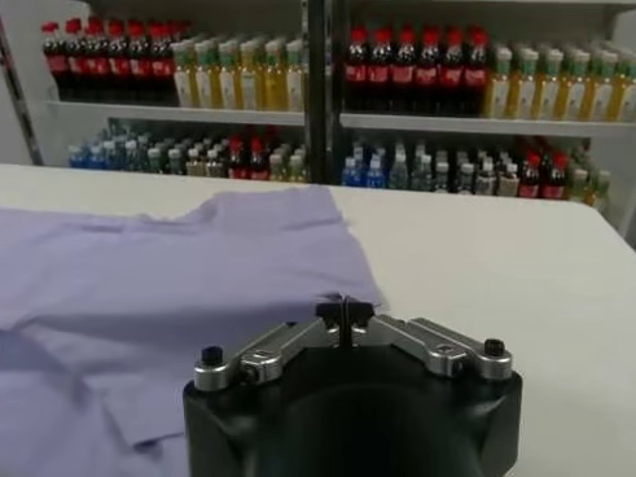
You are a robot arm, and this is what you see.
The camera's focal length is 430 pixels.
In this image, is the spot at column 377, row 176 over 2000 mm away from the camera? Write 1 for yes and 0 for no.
0
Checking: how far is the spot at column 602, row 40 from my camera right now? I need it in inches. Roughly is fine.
The range from the camera to the spot at column 602, row 40 is 54 in.
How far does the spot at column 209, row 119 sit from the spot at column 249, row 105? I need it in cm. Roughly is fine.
From the spot at column 249, row 105 to the spot at column 209, row 119 it is 13 cm.
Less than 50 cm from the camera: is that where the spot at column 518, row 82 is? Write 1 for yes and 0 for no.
0
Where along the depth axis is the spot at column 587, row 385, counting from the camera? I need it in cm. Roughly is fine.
The distance between the lens and the spot at column 587, row 385 is 27 cm.
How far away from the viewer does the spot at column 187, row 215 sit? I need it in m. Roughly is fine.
From where the picture was taken, the spot at column 187, row 215 is about 0.50 m away.
